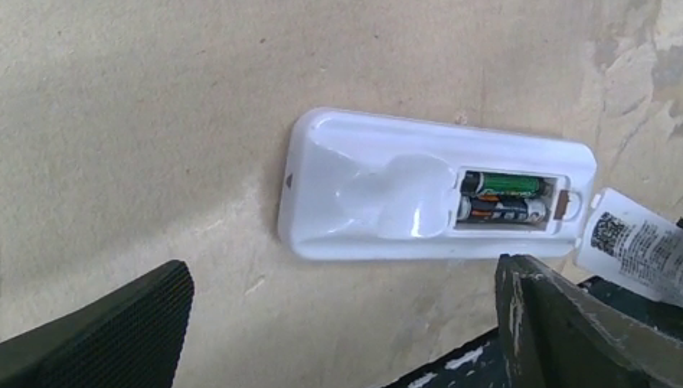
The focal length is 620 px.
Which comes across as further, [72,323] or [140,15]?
[140,15]

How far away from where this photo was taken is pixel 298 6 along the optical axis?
0.194 m

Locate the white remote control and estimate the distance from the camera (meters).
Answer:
(378,195), 0.199 meters

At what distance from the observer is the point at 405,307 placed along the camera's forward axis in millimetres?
244

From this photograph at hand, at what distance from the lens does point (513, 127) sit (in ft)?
0.804

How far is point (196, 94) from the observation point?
0.615 feet

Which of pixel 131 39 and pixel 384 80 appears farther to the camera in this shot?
pixel 384 80

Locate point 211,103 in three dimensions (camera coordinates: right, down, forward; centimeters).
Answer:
(-3.9, -2.8, 19.0)

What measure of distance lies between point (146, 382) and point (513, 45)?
0.594ft

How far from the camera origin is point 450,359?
0.261 m

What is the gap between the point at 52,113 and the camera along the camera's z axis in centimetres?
17.2

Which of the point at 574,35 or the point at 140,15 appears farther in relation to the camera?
the point at 574,35

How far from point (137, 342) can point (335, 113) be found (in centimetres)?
10.2

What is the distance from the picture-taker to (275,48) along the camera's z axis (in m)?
0.194

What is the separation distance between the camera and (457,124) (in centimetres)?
23.2

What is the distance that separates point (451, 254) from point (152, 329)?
129 millimetres

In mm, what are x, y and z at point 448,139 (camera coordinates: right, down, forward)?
(37, -19, 212)
